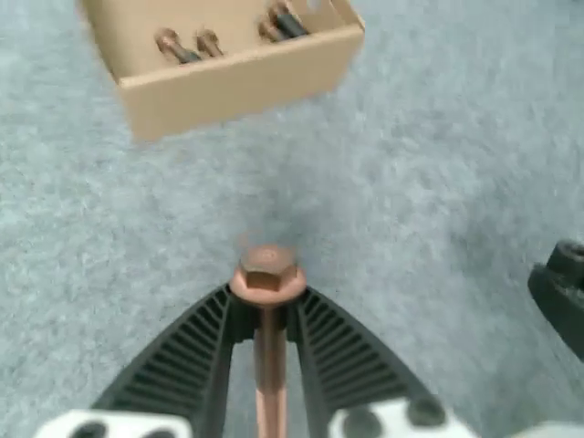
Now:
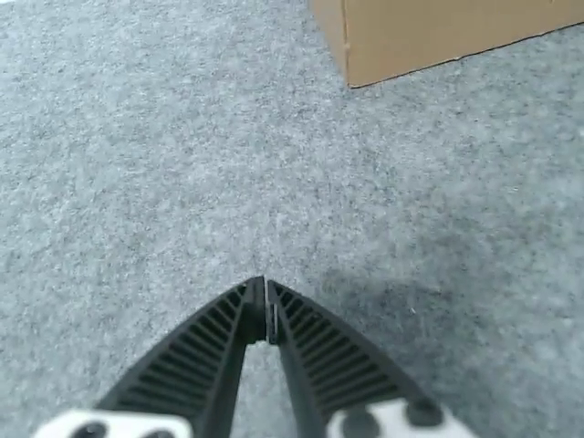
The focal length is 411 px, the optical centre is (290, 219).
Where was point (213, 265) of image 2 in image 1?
[32, 300]
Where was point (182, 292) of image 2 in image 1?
[9, 325]
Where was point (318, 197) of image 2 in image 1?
[116, 238]
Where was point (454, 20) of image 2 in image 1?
[212, 103]
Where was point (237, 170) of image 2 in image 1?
[45, 217]
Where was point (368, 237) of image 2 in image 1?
[154, 268]
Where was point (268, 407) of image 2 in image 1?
[87, 395]
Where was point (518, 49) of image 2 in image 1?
[261, 117]
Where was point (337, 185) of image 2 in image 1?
[131, 228]
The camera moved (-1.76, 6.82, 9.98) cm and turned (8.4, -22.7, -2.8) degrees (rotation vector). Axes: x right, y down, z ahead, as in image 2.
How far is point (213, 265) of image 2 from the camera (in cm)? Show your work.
In image 1: (32, 300)
Lens distortion: small
Without the rotation = (32, 300) rotated by (-8.4, 22.7, 2.8) degrees = (213, 341)
Shift in y = 341 - 265 = 76 px
Pixels from centre = 341 - 219 = 122 px
Depth = (focal length × move down - pixels from centre × move ahead) / shift = (411 × 6.82 - 122 × 9.98) / 76 = (2803.02 - 1217.56) / 76 = 1585.46 / 76 = 20.9 cm
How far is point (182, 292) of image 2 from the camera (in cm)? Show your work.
In image 1: (9, 325)
Lens distortion: small
Without the rotation = (9, 325) rotated by (-8.4, 22.7, 2.8) degrees = (193, 361)
Shift in y = 361 - 292 = 69 px
Pixels from centre = 361 - 219 = 142 px
Depth = (focal length × move down - pixels from centre × move ahead) / shift = (411 × 6.82 - 142 × 9.98) / 69 = (2803.02 - 1417.16) / 69 = 1385.86 / 69 = 20.1 cm
